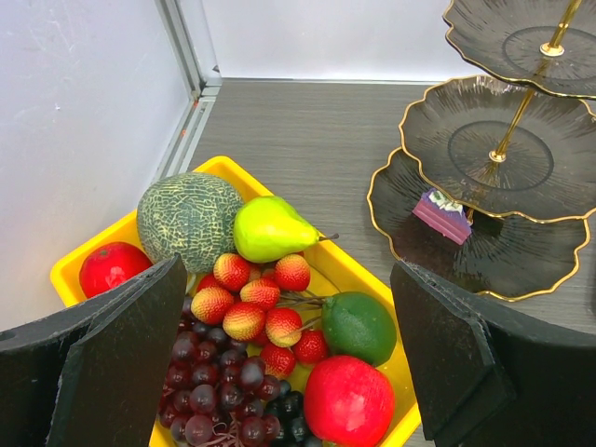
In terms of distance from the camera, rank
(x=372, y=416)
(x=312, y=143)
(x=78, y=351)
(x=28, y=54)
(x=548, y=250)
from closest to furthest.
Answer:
(x=78, y=351), (x=372, y=416), (x=28, y=54), (x=548, y=250), (x=312, y=143)

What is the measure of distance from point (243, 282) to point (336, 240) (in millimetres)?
144

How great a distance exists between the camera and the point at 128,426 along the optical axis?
97 millimetres

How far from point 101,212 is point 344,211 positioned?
1.061 ft

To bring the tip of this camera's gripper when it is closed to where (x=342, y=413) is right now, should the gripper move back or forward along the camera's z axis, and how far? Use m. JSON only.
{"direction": "forward", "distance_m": 0.136}

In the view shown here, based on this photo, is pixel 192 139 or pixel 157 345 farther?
pixel 192 139

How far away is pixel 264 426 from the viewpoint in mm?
280

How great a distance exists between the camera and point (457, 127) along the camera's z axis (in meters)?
0.390

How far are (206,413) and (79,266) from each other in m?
0.237

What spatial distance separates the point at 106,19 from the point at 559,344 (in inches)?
22.63

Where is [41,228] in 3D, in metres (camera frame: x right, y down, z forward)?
(-0.277, 0.004, 0.390)

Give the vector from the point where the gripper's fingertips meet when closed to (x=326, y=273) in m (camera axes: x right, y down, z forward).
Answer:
(0.035, 0.037, 0.272)

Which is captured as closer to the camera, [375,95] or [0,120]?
[0,120]

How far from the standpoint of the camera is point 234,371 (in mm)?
303

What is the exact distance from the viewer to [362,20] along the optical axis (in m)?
0.592

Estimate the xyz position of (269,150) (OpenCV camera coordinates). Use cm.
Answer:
(-4.5, -11.6, 56.7)

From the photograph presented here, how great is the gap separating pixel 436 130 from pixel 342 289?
19.9 centimetres

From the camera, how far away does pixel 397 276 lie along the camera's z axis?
14.4 cm

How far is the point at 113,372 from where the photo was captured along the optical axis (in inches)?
3.47

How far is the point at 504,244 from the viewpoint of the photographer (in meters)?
0.430

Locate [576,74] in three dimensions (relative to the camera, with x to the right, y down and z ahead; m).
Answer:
(0.191, -0.104, 0.249)

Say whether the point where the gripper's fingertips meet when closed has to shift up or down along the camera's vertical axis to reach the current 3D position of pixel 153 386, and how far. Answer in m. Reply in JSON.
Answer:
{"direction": "down", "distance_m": 0.032}

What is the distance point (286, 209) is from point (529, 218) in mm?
216

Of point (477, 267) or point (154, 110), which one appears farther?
point (154, 110)

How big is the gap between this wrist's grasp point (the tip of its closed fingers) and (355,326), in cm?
20.1

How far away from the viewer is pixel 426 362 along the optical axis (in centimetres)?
11.3

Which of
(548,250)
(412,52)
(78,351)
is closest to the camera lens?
(78,351)
